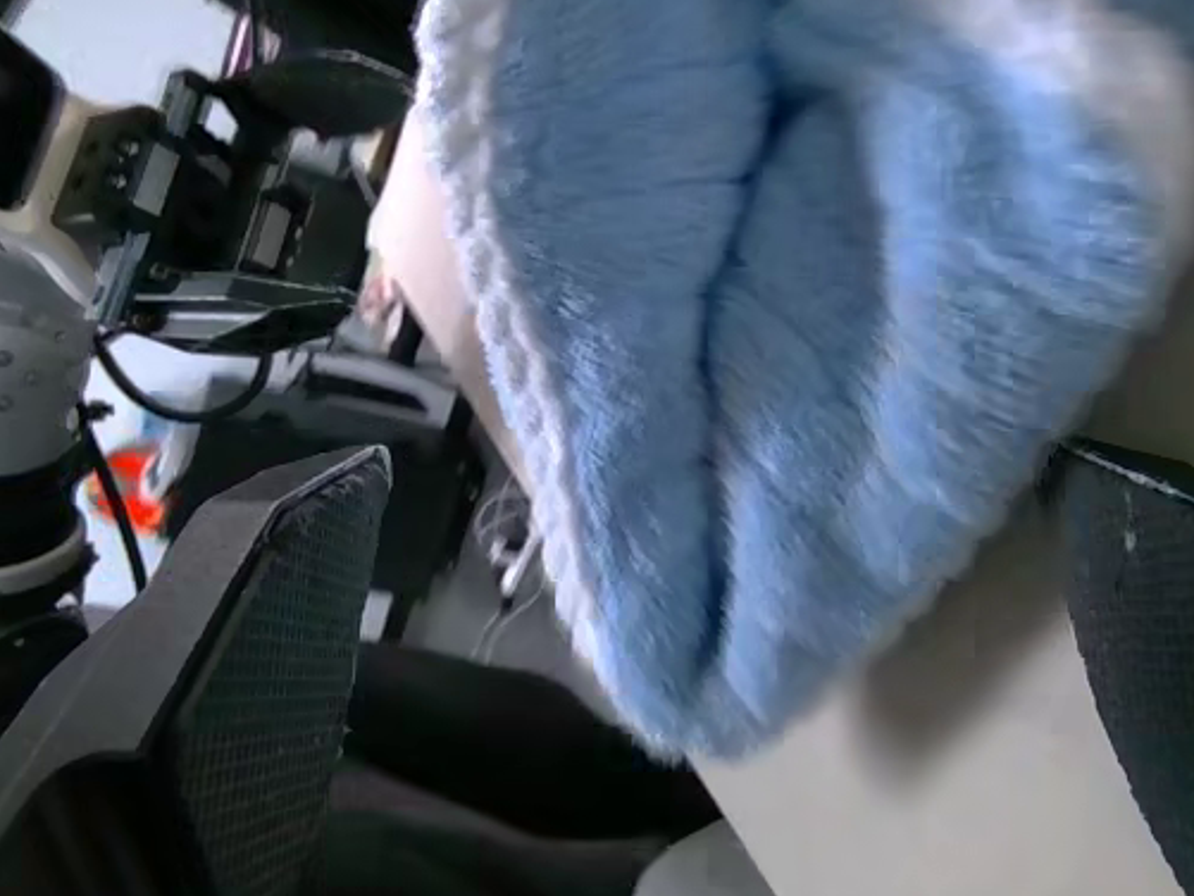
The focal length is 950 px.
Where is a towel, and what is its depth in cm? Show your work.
Position in the image: (818, 115)
Edge pixels: (468, 288), (1171, 288)
Size in pixels = 1171 − 468 = 703 px
Real size ≈ 6.7 cm
Distance = focal length × real size / size in pixels = 950 × 6.7 / 703 = 9.1 cm
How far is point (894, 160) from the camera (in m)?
0.088
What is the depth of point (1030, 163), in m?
0.078
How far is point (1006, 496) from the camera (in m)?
0.091
